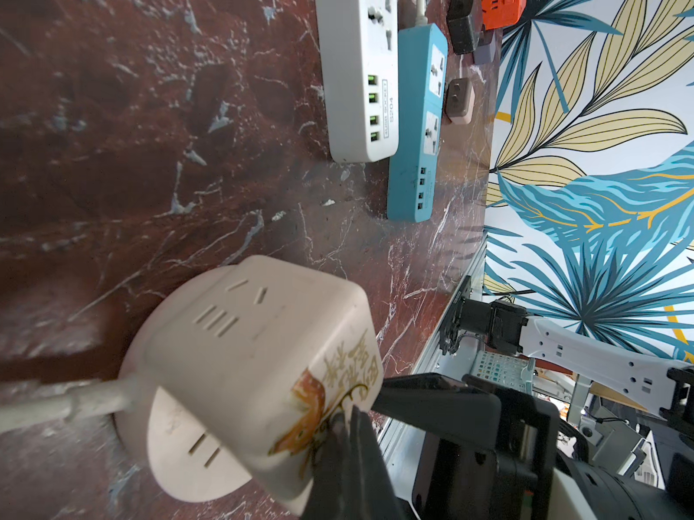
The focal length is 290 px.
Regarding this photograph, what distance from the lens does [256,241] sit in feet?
0.546

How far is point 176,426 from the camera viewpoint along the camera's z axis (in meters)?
0.114

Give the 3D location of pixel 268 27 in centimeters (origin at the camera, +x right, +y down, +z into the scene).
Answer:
(-4.0, -11.3, 15.1)

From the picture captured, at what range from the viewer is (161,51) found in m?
0.113

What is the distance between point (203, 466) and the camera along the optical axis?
4.95 inches

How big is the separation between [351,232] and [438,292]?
1.047ft

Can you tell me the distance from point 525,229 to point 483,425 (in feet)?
2.629

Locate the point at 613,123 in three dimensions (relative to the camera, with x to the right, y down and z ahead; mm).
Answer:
(556, -266, 600)

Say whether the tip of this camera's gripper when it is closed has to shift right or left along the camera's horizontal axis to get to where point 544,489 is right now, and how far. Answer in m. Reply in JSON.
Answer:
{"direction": "right", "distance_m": 0.083}

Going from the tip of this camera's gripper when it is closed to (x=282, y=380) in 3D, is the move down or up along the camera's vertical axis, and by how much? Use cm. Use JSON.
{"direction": "up", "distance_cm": 1.8}

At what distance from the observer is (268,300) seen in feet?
0.349

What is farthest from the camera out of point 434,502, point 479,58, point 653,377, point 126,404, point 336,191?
point 479,58

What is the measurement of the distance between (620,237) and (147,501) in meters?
0.919

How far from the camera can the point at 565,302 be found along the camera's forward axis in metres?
0.803

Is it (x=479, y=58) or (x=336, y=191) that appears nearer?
(x=336, y=191)

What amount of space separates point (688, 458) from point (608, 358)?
288 mm

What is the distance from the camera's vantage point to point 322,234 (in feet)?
0.705

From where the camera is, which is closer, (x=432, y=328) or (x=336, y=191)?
(x=336, y=191)

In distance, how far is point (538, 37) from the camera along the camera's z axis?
61.4 cm

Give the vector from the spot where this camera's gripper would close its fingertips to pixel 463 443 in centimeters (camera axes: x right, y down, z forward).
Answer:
(4.9, 2.3, 2.9)

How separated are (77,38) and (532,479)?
227 mm

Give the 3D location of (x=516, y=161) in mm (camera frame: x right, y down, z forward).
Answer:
(429, -234, 733)

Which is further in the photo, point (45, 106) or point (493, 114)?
point (493, 114)

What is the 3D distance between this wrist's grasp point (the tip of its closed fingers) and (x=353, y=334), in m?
0.027

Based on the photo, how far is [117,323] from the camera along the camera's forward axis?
0.116 metres

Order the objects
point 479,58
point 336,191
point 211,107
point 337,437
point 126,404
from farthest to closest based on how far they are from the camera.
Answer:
point 479,58 > point 336,191 > point 211,107 > point 126,404 > point 337,437

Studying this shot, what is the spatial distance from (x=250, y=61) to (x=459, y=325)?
58.5cm
